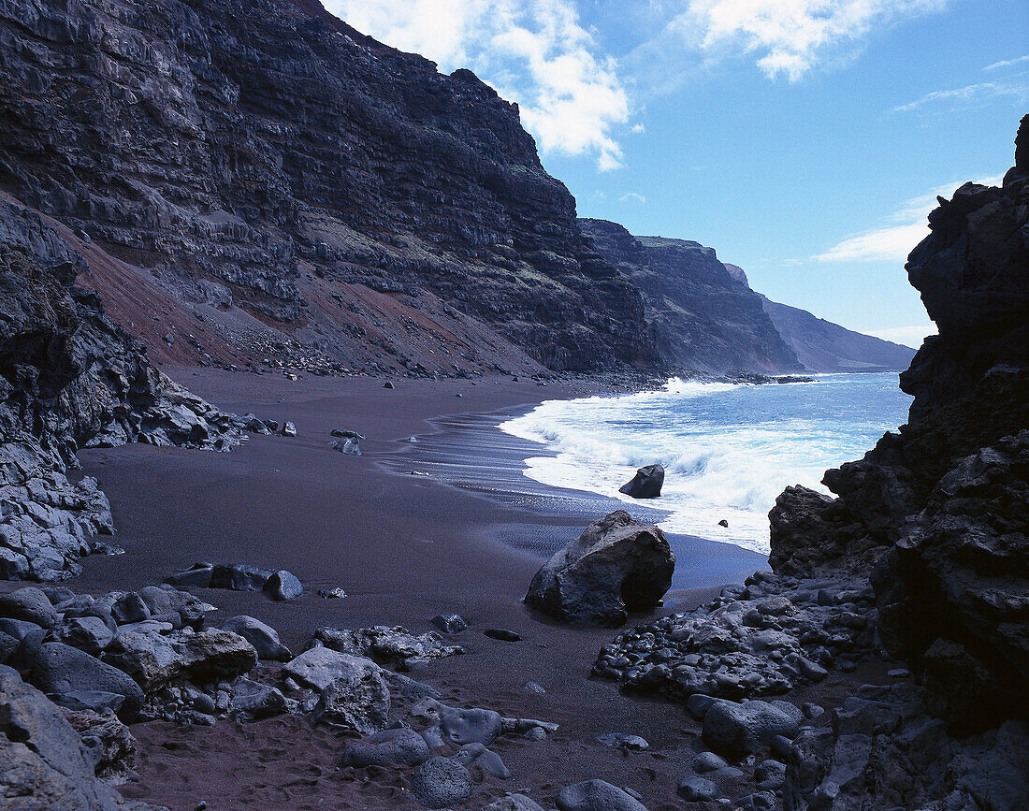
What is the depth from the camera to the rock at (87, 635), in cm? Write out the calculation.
Opposite edges: (62, 622), (110, 642)
Actual size across the view ≈ 25.9 cm
Size in pixels = √((110 - 62)² + (642 - 622)²) = 52 px
Focal length ≈ 620 px
Distance = focal length · actual size / size in pixels = 620 · 25.9 / 52 = 308.8 cm
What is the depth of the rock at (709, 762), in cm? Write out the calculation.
Opposite edges: (692, 768), (726, 761)
Actual size across the view ≈ 17.5 cm
Size in pixels = √((726 - 692)² + (768 - 761)²) = 35 px
Distance = focal length · actual size / size in pixels = 620 · 17.5 / 35 = 310.0 cm
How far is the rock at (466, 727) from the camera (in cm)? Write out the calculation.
Opposite edges: (439, 724), (501, 727)
Actual size across the view ≈ 33.5 cm
Size in pixels = √((501 - 439)² + (727 - 724)²) = 62 px
Distance = focal length · actual size / size in pixels = 620 · 33.5 / 62 = 335.0 cm
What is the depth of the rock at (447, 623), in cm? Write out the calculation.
Opposite edges: (432, 623), (465, 622)
Actual size across the view ≈ 25.8 cm
Size in pixels = √((465 - 432)² + (623 - 622)²) = 33 px
Distance = focal length · actual size / size in pixels = 620 · 25.8 / 33 = 484.7 cm
